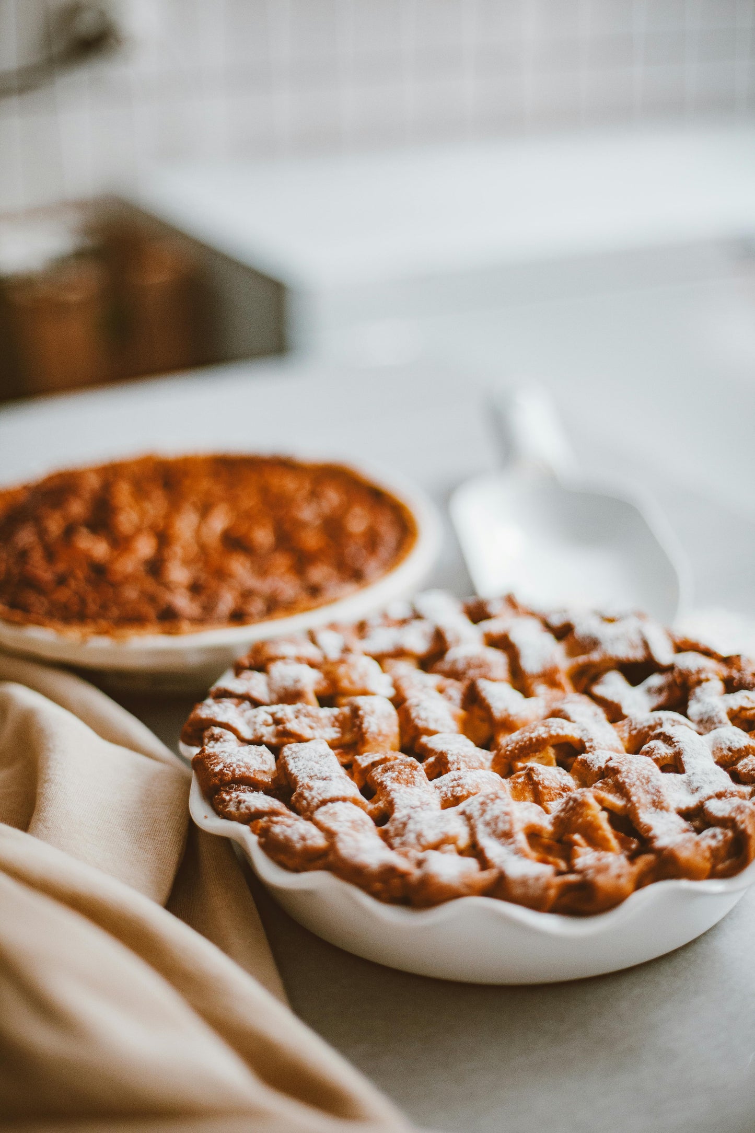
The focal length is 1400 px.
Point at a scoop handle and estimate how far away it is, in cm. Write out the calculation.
Location: (531, 432)
Opposite edges: (501, 388), (567, 478)
Apparent size = √((567 − 501)² + (478 − 388)²) = 112 px
Real size ≈ 6.5 cm
Distance = focal length × real size / apparent size = 1400 × 6.5 / 112 = 81.2 cm
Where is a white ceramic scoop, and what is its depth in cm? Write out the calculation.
Location: (564, 524)
Opposite edges: (489, 473), (677, 613)
Apparent size = √((677 − 489)² + (613 − 473)²) = 234 px
Real size ≈ 12.3 cm
Distance = focal length × real size / apparent size = 1400 × 12.3 / 234 = 73.6 cm
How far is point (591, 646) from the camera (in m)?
0.59
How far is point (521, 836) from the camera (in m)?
0.50
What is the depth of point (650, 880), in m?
0.49
